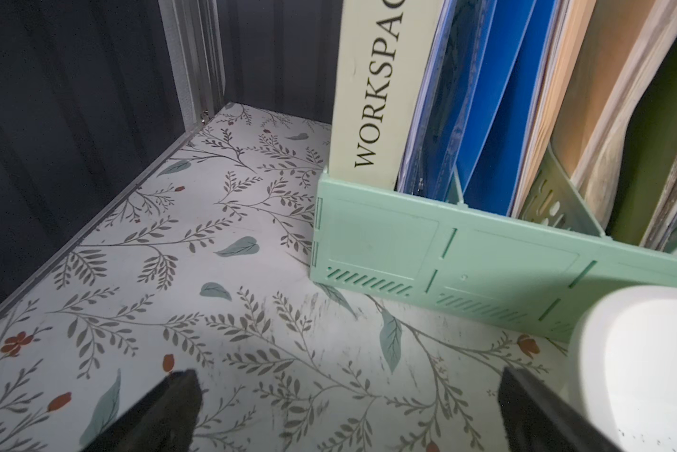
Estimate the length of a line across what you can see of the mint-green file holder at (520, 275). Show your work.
Real size: about 9.9 cm
Edges: (537, 335), (572, 189)
Size in the image = sqrt((572 - 537)^2 + (335 - 189)^2) = 150 px
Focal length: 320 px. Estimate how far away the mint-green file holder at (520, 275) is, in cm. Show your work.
Distance = focal length * real size / size in the image = 320 * 9.9 / 150 = 21.1 cm
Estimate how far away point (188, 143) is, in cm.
34.0
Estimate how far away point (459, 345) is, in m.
0.217
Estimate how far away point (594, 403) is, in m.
0.109
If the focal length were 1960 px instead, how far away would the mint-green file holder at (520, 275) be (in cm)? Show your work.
Distance = focal length * real size / size in the image = 1960 * 9.9 / 150 = 129.4 cm
